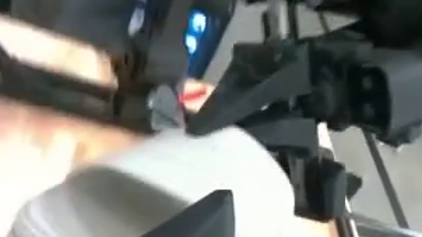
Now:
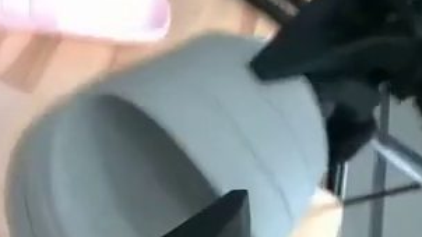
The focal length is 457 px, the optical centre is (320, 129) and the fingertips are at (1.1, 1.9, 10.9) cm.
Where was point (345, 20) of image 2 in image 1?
[249, 79]
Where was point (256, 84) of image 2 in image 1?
[197, 139]
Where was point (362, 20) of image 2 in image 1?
[262, 75]
